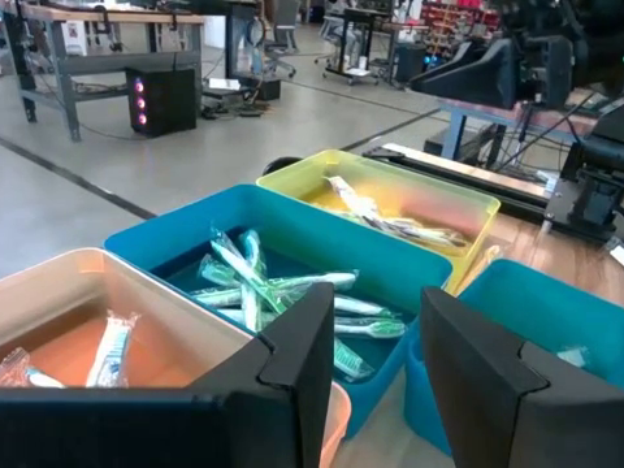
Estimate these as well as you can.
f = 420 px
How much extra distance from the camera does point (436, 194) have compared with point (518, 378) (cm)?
About 49.9 cm.
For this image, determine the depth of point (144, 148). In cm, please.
About 316.0 cm.
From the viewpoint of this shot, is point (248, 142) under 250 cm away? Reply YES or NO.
NO.
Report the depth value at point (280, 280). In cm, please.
About 39.9 cm.
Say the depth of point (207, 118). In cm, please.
About 393.7 cm.
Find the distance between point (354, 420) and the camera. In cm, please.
About 26.8 cm.
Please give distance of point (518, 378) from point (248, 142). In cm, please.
About 353.2 cm.
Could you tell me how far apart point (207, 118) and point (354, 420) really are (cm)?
About 397.6 cm.
